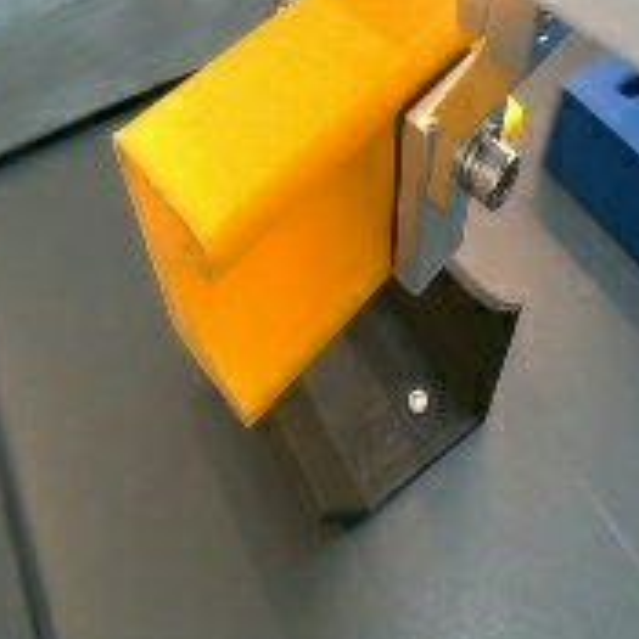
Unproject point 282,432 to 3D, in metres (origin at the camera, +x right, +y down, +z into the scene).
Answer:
(-0.016, 0.038, 0.260)

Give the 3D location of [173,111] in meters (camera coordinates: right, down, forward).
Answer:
(-0.029, -0.032, 0.117)

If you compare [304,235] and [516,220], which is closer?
[304,235]

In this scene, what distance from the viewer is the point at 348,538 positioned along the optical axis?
276mm

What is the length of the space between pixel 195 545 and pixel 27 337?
0.467 ft

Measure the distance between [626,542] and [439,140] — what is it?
8.75 inches

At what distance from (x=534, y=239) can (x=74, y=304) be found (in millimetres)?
286

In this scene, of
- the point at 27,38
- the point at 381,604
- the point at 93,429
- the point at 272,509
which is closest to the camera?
the point at 381,604

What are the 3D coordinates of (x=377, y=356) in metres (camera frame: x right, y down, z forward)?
(0.033, 0.015, 0.315)

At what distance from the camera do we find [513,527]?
276mm

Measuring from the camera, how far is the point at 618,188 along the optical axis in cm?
34.4

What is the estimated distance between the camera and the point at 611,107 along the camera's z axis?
1.124 ft

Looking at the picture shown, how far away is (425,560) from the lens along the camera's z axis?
0.885ft

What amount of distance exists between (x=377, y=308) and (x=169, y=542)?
0.475 feet

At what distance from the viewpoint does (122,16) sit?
0.414 m

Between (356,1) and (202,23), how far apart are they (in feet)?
1.101

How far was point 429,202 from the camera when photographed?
0.443 ft

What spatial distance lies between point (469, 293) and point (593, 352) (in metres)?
0.107

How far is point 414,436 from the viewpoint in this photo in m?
0.292

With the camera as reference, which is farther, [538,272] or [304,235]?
[538,272]

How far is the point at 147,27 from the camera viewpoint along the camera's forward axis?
419mm

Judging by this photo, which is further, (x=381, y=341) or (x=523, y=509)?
(x=381, y=341)

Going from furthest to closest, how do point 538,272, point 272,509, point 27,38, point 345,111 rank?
point 27,38, point 538,272, point 272,509, point 345,111
